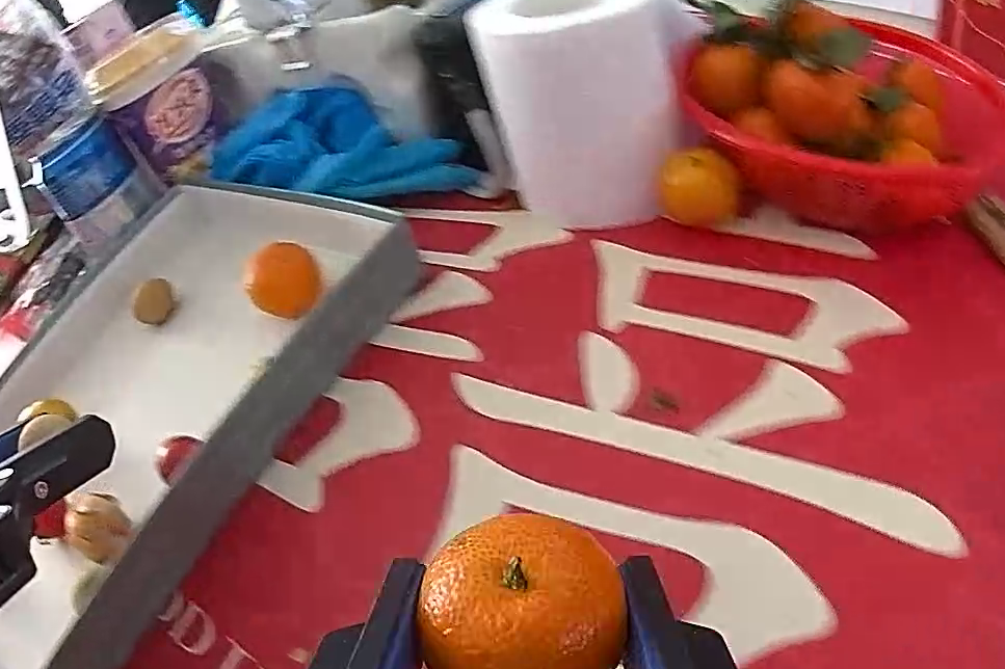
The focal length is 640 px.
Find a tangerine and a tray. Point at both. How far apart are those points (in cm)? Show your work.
Tangerine: at (524, 597), depth ≈ 9.5 cm
Tray: at (194, 377), depth ≈ 28.3 cm
Difference across the image ≈ 16.5 cm
Depth difference = 28.3 - 9.5 = 18.8 cm
Total distance = √(difference across the image² + depth difference²) = √(16.5² + 18.8²) = 25.0 cm
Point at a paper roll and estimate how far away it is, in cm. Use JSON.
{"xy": [570, 53], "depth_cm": 21.3}
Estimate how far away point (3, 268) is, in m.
0.41
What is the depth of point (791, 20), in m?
0.23
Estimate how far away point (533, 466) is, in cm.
21.4
